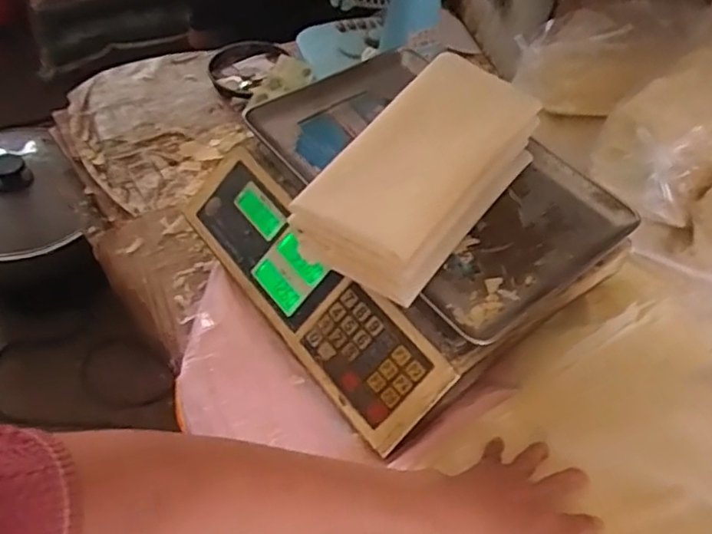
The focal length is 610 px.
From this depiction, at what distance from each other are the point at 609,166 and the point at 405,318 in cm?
34.2

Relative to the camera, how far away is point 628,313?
61.7 cm

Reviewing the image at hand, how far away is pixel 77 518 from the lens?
28.8cm

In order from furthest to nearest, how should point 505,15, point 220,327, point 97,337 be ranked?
point 97,337 > point 505,15 > point 220,327

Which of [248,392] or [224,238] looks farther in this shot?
[224,238]

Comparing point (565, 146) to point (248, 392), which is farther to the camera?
point (565, 146)

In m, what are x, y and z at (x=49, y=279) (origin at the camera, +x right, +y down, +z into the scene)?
(-0.605, 0.025, 1.204)

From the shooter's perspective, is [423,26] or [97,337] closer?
[423,26]

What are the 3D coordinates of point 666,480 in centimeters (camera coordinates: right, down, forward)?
(26.2, 18.0, 51.4)

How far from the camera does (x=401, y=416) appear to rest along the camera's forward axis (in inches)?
19.91

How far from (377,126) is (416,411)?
0.25 m

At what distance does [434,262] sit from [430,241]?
0.073ft

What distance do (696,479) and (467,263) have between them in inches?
10.32

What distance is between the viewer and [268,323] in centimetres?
57.9

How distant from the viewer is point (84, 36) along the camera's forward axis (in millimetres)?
1658

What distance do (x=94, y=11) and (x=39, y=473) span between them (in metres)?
1.63

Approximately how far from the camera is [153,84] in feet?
3.07

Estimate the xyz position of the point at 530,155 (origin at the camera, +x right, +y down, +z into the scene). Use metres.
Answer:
(0.179, -0.114, 0.626)

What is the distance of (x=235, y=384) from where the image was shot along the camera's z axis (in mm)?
545

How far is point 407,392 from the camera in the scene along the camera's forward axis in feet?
1.67

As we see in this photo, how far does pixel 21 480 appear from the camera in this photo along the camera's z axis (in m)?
0.27

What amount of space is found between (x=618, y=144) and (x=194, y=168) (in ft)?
1.74

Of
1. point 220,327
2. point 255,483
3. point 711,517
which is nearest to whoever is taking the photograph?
point 255,483
